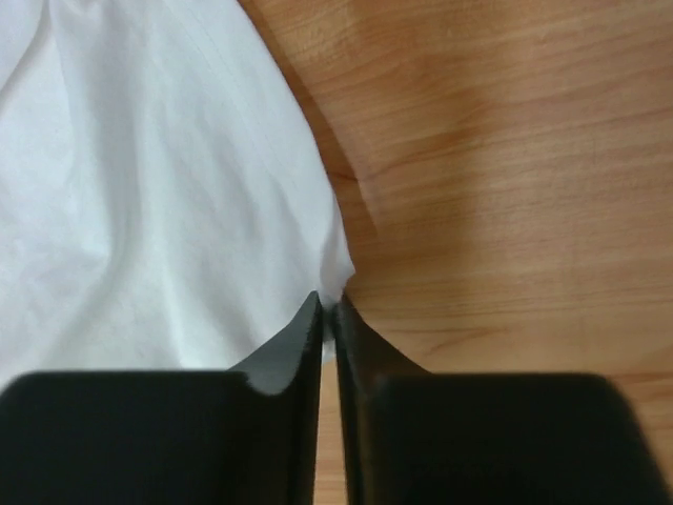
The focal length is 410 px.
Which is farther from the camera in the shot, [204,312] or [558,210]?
[204,312]

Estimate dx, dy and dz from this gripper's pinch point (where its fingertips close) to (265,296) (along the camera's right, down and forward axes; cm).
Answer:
(-2.4, -0.3, 0.8)

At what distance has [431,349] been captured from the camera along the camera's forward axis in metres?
0.148

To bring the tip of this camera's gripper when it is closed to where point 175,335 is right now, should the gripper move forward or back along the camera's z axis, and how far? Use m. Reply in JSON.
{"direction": "forward", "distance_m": 0.028}

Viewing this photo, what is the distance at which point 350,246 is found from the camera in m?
0.143

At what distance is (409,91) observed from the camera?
0.122m

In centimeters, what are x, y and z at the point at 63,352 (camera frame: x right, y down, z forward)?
(-13.3, 5.1, 20.0)

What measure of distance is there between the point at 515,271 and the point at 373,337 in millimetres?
59

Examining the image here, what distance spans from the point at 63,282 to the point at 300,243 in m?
0.116

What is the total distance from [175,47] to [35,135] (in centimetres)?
7.5

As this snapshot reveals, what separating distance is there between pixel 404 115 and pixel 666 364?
0.115 m

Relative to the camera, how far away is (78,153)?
155mm

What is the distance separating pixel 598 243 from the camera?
0.400ft

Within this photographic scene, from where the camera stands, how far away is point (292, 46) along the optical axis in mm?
126

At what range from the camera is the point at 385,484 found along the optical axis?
41mm

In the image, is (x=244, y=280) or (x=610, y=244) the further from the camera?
(x=244, y=280)

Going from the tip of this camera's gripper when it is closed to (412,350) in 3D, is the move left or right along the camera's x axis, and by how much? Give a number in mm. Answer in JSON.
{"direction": "right", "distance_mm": 31}

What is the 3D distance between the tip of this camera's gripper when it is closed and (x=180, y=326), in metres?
0.069

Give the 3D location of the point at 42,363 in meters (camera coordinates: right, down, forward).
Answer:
(-0.148, 0.058, 0.206)

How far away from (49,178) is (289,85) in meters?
0.111

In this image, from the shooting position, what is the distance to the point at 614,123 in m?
0.111

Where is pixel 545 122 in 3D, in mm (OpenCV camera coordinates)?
(61, -37, 115)

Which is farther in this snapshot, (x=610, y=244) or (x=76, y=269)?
(x=76, y=269)

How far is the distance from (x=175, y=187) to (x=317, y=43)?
0.073 metres

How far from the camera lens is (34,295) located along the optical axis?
0.189 meters
